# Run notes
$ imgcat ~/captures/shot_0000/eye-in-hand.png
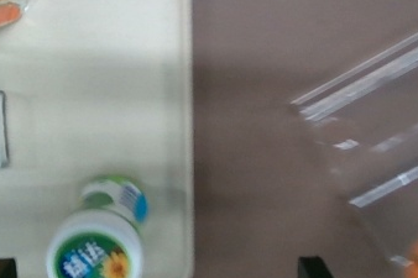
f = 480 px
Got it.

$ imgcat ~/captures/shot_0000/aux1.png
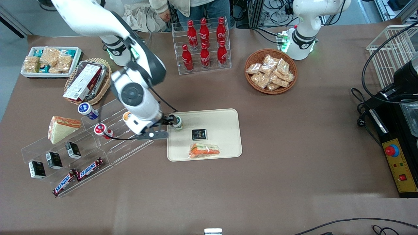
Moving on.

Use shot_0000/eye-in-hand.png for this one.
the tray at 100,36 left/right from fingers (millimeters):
left 54
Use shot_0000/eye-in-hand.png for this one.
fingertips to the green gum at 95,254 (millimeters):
131
